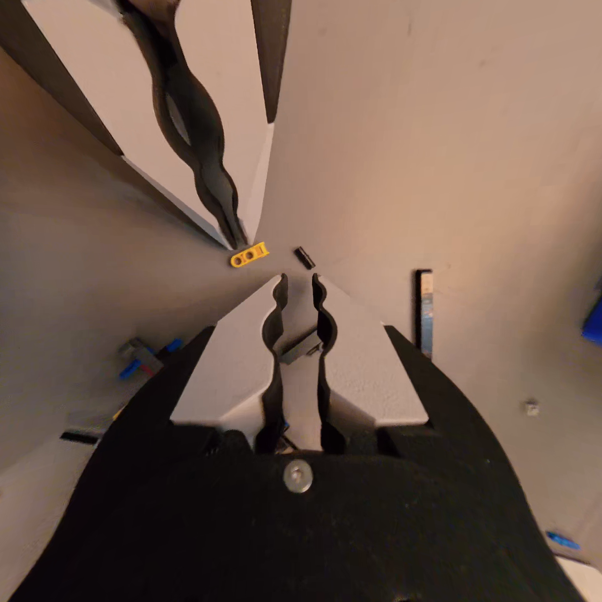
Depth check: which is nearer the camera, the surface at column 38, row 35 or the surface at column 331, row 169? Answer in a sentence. Depth-wise, of the surface at column 38, row 35 and the surface at column 331, row 169, the nearer is the surface at column 38, row 35.
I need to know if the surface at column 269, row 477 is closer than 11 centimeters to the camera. yep
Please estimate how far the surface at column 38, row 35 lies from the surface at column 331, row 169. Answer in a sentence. The surface at column 331, row 169 lies at a distance from the surface at column 38, row 35 of about 12.9 centimeters.
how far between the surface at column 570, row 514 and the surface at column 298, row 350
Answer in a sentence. The actual distance between the surface at column 570, row 514 and the surface at column 298, row 350 is close to 25.0 centimeters.
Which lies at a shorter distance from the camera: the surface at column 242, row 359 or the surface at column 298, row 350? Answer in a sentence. Looking at the surface at column 242, row 359 and the surface at column 298, row 350, what sits nearer the lens is the surface at column 242, row 359.
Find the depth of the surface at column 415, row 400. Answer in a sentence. The surface at column 415, row 400 has a depth from the camera of 6.8 centimeters.
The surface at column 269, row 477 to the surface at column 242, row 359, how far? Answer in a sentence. From the surface at column 269, row 477 to the surface at column 242, row 359 it is 3.7 centimeters.
